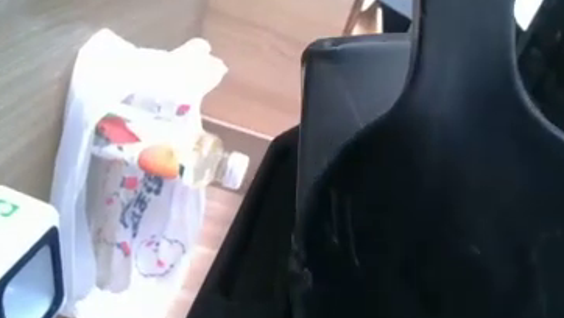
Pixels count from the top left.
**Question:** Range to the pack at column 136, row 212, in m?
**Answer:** 0.65 meters

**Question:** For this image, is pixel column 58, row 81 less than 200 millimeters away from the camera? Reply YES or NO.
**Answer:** NO

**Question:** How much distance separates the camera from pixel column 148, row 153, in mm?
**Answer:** 545 millimeters

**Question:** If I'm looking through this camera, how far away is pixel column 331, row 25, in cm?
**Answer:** 89 centimeters

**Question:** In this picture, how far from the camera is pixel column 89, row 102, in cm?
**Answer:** 49 centimeters

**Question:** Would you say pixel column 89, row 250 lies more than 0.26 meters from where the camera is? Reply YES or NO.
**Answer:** YES

